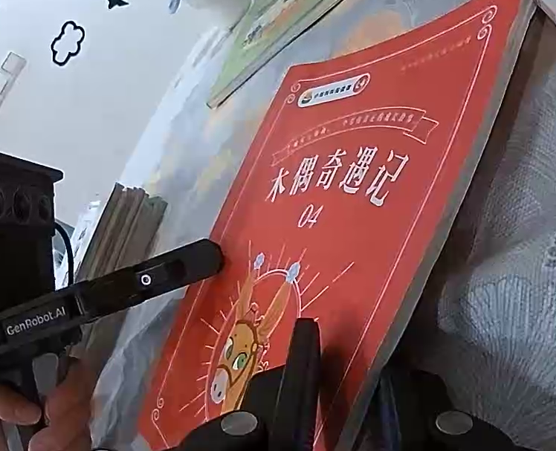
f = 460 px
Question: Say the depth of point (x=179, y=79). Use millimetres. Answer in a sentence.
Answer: Measured from the camera, point (x=179, y=79) is 841 mm away.

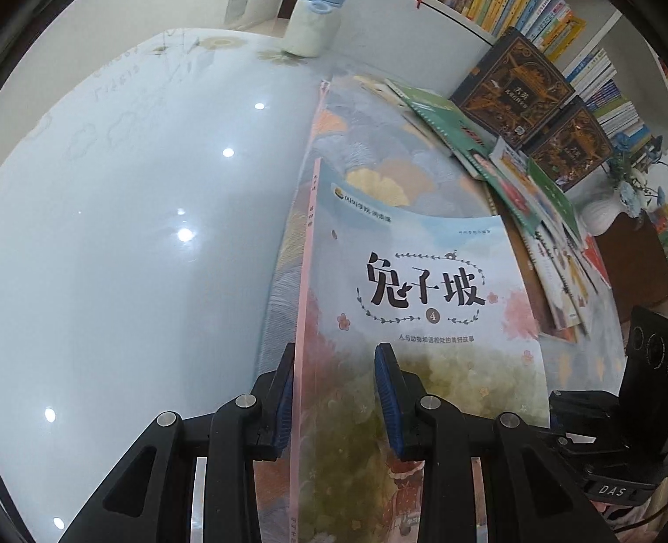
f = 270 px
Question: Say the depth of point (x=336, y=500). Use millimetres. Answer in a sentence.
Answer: Measured from the camera, point (x=336, y=500) is 95 mm away.

